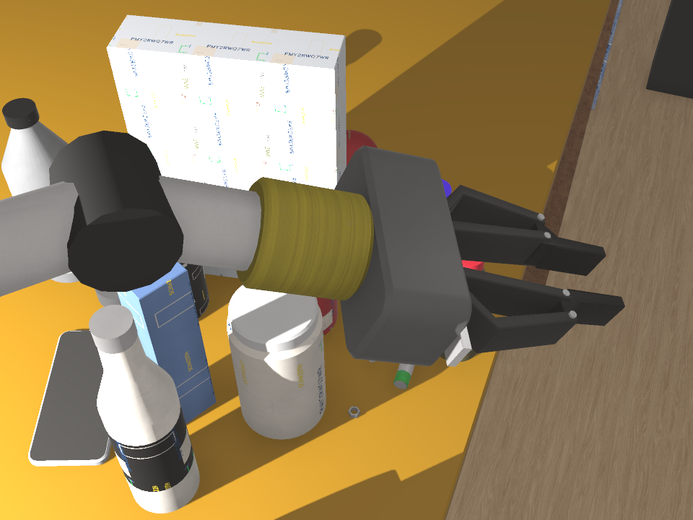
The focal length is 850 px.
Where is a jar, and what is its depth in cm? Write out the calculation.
Position in the image: (278, 360)
Edges: (233, 363), (323, 359)
Apparent size = √((323 - 233)² + (363 - 359)²) = 90 px
Physical size ≈ 7.6 cm
Depth = focal length × physical size / apparent size = 850 × 7.6 / 90 = 71.8 cm
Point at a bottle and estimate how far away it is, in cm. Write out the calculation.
Position in the image: (143, 416)
Edges: (102, 419), (177, 397)
Apparent size = √((177 - 102)² + (419 - 397)²) = 78 px
Physical size ≈ 5.7 cm
Depth = focal length × physical size / apparent size = 850 × 5.7 / 78 = 62.1 cm
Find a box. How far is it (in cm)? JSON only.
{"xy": [174, 336], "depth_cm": 70.8}
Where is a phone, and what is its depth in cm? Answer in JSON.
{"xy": [71, 407], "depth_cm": 80.0}
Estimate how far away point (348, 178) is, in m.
0.499
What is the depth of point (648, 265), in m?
2.163
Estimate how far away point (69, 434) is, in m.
0.781
